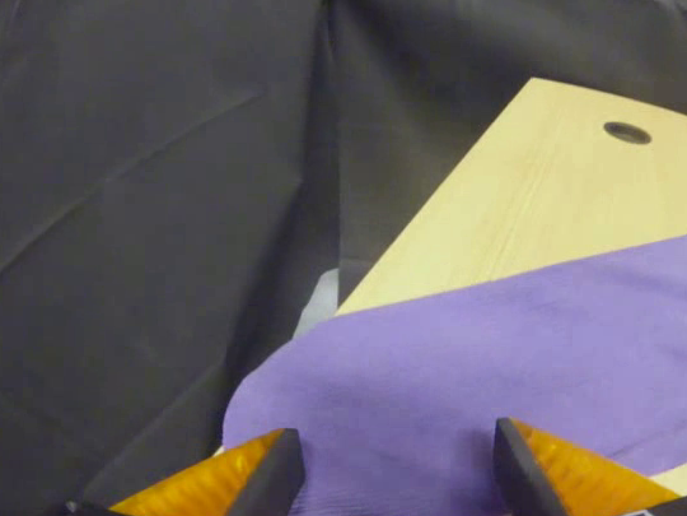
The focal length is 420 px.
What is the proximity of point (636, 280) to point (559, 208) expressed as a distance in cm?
9.2

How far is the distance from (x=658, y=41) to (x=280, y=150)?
70.3cm

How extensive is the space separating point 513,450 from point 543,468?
0.049ft

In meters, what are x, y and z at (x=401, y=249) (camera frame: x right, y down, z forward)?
(0.036, -0.006, 0.251)

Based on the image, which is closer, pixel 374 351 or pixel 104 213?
pixel 374 351

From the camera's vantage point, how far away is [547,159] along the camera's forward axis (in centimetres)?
32.0

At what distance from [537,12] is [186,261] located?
74.9 cm

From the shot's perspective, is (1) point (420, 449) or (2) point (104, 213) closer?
(1) point (420, 449)

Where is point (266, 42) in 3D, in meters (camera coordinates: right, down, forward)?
(-0.153, -0.446, 0.646)

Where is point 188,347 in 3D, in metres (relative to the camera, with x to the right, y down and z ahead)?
(-0.288, 0.183, 0.696)

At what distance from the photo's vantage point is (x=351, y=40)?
0.74 m

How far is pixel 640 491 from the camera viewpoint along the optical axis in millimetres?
71

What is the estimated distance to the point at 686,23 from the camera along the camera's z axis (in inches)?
12.73

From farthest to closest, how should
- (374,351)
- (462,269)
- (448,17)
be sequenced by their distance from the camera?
(448,17), (462,269), (374,351)

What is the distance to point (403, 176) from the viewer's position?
88.3 centimetres

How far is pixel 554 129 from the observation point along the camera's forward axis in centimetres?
36.7

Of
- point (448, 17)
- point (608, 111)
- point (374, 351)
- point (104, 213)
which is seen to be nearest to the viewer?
point (374, 351)

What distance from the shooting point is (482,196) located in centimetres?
28.6

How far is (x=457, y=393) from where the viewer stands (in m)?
0.17

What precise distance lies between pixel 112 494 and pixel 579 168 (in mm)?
930

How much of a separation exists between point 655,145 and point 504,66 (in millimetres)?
358

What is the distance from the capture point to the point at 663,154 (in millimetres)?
316

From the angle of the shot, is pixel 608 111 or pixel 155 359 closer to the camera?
pixel 608 111
